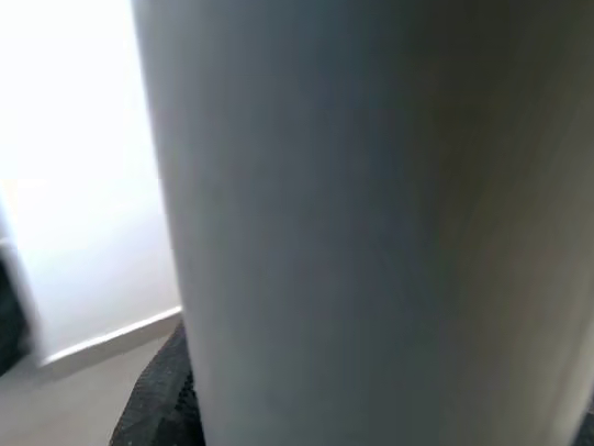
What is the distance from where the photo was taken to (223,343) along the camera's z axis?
60 mm

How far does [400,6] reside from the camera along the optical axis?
41 mm

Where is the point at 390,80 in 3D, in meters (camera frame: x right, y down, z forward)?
(0.009, -0.014, 0.043)

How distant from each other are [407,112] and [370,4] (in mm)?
10

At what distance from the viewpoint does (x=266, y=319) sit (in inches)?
2.19

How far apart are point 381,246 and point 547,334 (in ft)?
0.078

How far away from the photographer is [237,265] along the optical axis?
5.5 centimetres

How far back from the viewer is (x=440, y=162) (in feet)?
0.145

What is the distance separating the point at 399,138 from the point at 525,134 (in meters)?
0.013

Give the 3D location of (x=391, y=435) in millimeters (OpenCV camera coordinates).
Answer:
(12, 28, 58)

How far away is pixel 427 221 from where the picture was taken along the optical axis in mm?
46

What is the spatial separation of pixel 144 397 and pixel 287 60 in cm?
5.1

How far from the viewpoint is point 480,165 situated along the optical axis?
0.044m

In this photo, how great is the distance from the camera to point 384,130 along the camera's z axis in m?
0.044

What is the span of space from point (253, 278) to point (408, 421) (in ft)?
0.090

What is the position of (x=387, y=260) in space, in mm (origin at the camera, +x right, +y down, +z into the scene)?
(10, 4, 49)

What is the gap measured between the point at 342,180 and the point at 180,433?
4.3cm

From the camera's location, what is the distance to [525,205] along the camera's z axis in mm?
46
